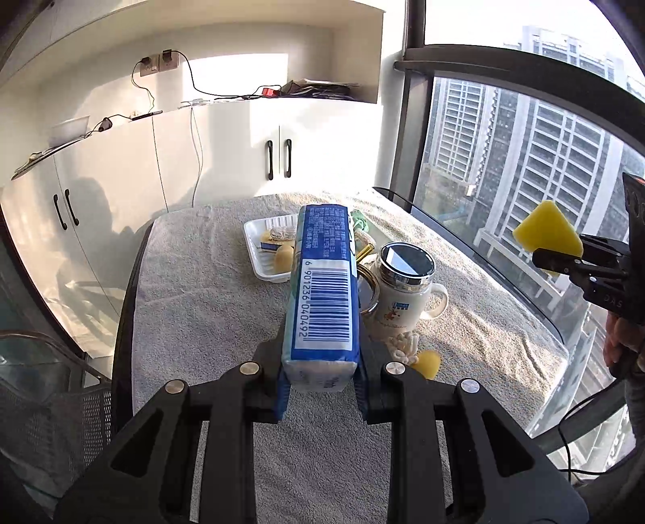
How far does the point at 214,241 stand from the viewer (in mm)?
500

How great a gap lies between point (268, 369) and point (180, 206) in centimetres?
76.6

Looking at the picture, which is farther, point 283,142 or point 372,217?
point 283,142

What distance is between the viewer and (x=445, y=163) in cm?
86.0

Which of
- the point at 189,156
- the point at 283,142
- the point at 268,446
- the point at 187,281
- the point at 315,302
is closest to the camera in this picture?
the point at 315,302

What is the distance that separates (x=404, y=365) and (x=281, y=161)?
2.526 ft

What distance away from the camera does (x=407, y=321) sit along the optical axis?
29.3 cm

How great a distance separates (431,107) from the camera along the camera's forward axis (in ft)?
2.43

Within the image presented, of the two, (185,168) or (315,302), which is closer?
(315,302)

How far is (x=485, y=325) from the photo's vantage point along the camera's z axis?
344mm

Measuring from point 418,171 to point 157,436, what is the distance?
40.95 inches

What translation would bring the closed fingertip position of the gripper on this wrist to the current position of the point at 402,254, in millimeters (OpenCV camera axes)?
(102, -39, 165)

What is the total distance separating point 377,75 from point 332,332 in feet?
3.10

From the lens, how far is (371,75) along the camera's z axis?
0.73m

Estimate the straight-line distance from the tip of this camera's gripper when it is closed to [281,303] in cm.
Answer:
25.6

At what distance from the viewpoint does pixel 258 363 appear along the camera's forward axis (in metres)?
0.08

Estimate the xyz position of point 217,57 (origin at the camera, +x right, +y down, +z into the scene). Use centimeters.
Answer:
(-43.4, -84.6, 72.7)

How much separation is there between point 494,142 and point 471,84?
226 mm

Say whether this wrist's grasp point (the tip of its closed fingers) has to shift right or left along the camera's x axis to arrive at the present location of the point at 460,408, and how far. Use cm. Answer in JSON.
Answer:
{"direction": "right", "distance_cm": 4.2}

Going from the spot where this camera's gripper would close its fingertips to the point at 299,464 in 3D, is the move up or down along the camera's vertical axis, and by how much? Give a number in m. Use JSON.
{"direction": "down", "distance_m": 0.178}

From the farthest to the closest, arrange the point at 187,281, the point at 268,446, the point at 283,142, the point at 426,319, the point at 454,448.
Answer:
the point at 283,142 → the point at 187,281 → the point at 426,319 → the point at 268,446 → the point at 454,448

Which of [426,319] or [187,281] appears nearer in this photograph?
[426,319]

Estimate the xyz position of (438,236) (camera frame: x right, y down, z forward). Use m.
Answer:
(0.297, -0.052, 0.576)

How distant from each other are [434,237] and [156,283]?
0.62 meters

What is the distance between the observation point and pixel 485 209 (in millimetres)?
761

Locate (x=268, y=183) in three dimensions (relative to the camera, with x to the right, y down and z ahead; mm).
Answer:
(-168, -240, 775)

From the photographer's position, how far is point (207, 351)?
294 millimetres
